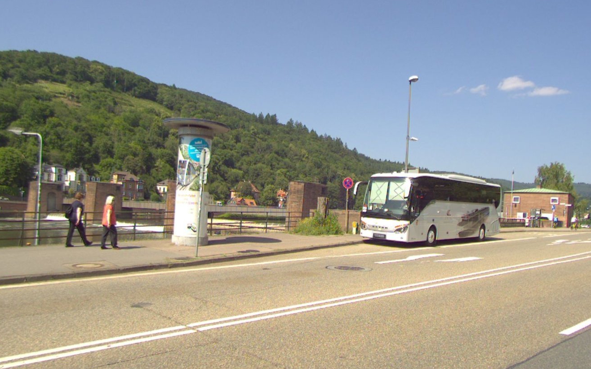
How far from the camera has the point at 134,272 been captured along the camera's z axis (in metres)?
10.4

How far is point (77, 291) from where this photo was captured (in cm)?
801

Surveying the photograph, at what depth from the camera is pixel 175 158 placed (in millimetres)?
15754

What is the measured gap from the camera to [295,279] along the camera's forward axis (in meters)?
9.84

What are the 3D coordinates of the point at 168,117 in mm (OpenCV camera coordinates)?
(-4381, -2201, 15197)

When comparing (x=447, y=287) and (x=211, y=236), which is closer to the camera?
(x=447, y=287)

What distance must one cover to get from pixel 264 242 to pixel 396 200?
28.8 ft

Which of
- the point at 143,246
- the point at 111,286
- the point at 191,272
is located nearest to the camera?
the point at 111,286

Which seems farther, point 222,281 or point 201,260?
point 201,260

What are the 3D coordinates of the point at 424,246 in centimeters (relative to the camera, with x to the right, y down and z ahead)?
(586, 272, 2036)

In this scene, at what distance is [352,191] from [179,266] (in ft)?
38.4

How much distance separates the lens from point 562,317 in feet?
22.6

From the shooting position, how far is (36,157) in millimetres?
14150

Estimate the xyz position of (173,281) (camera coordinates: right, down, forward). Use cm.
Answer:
(-262, 199, 924)

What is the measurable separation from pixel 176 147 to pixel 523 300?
38.8 ft

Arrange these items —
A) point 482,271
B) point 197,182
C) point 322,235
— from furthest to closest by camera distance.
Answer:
point 322,235, point 197,182, point 482,271

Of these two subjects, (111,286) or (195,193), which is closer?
(111,286)

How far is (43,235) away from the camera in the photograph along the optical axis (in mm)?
13608

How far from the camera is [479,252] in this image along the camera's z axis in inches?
711

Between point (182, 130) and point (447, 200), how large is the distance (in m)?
14.7

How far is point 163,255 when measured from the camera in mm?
12066

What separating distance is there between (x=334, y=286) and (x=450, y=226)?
1682 centimetres

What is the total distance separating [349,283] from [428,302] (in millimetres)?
2056
